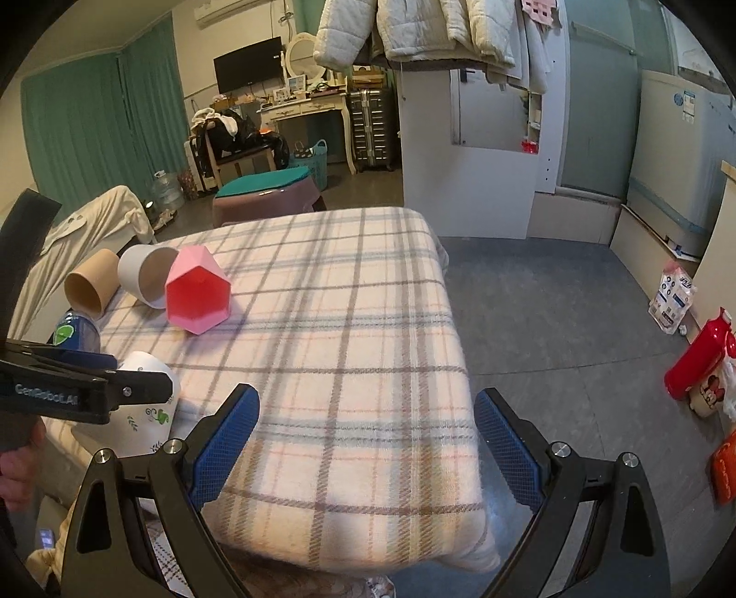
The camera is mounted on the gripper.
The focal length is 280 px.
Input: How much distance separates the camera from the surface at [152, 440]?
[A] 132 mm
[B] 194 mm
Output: A
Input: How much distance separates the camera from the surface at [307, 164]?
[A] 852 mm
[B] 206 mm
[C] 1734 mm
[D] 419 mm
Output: C
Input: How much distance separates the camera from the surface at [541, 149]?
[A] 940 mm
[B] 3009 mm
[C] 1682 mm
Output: A
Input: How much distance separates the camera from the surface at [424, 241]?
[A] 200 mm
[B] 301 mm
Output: B
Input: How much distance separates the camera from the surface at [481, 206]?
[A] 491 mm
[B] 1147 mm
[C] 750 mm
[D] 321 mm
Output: B
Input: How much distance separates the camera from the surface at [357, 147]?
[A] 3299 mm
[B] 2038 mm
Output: B
